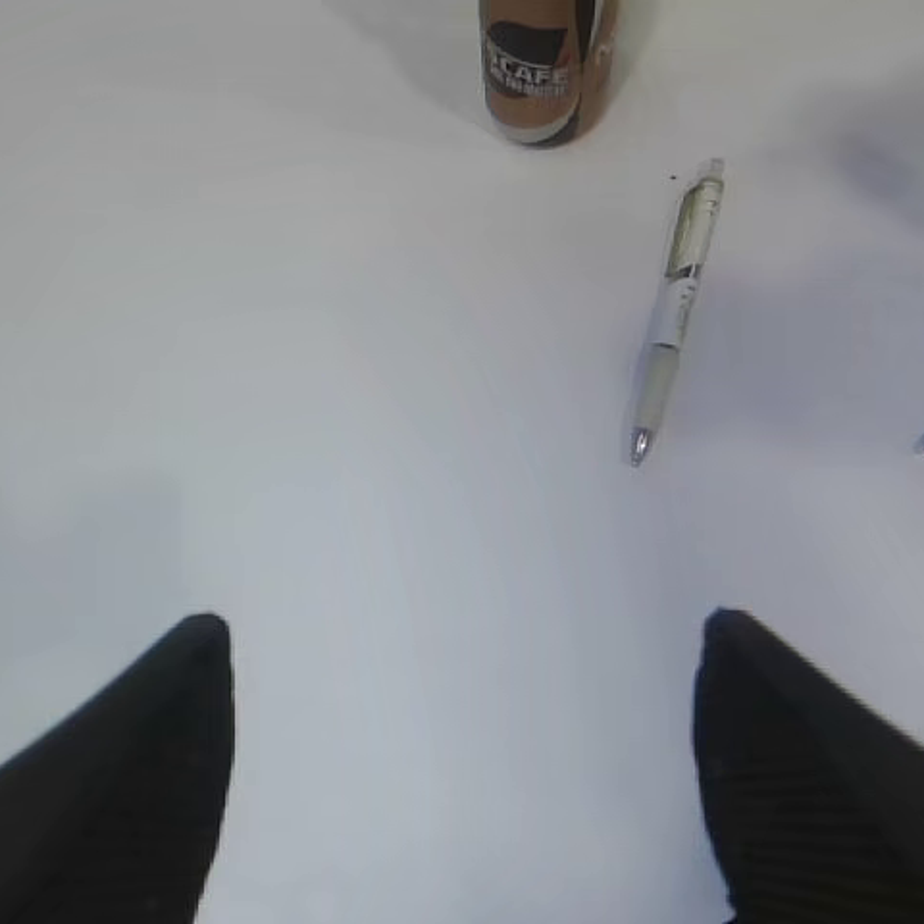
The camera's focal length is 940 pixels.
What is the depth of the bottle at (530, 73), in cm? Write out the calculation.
Physical span ~ 5.3 cm
Opposite edges: (486, 73), (609, 73)
Apparent span = 609 - 486 = 123 px
Distance from the camera = focal length * physical span / apparent span = 940 * 5.3 / 123 = 40.5 cm
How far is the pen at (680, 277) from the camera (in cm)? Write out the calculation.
Physical span ~ 14.8 cm
Opposite edges: (632, 462), (712, 160)
Apparent span = sqrt((712 - 632)**2 + (462 - 160)**2) = 312 px
Distance from the camera = focal length * physical span / apparent span = 940 * 14.8 / 312 = 44.6 cm
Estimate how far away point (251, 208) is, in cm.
45.2
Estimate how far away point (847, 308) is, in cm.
41.8
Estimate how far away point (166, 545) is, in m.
0.416
